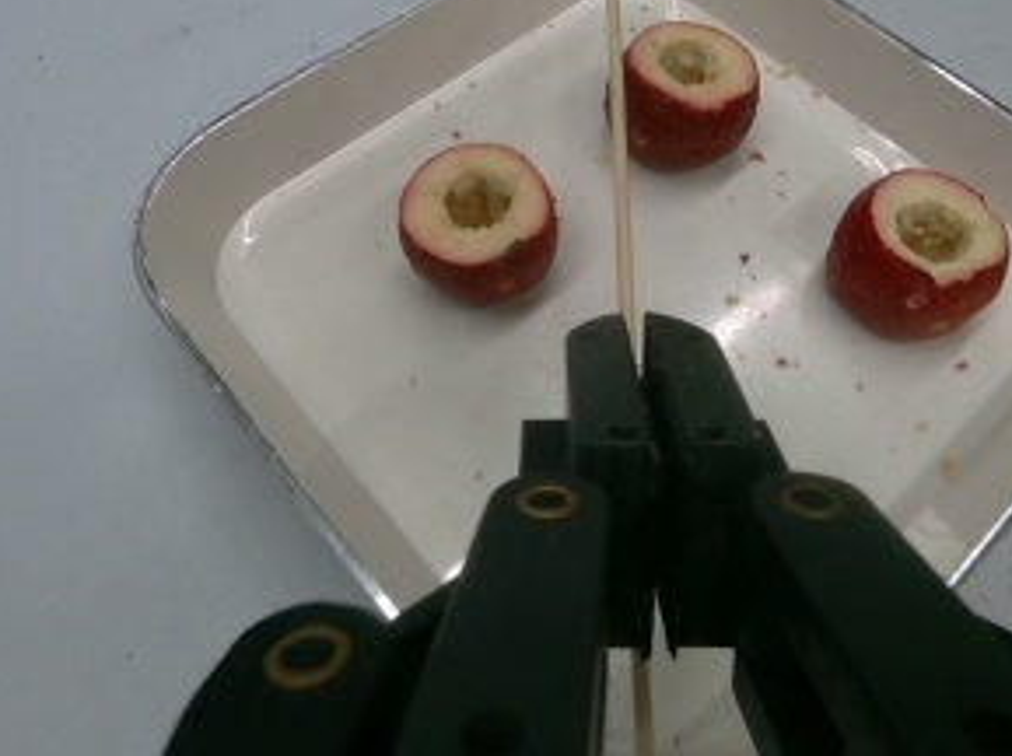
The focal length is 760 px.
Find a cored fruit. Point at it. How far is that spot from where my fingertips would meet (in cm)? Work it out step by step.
Where the fingertips would meet: pixel (622, 386), depth ~ 11.4 cm
Cored fruit: pixel (919, 246), depth ~ 13.6 cm
Ahead = object depth - fingertip depth = 13.6 - 11.4 = 2.2 cm
Right of the fingertips ~ 5.5 cm
Down from the fingertips ~ -2.4 cm
Distance = sqrt(ahead**2 + right**2 + down**2) = sqrt(2.2**2 + 5.5**2 + (-2.4)**2) = 6.4 cm
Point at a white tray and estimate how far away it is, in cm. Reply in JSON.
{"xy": [383, 379], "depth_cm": 14.2}
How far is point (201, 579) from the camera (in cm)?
12.7
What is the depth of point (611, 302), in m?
0.149
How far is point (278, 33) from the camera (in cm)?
18.7
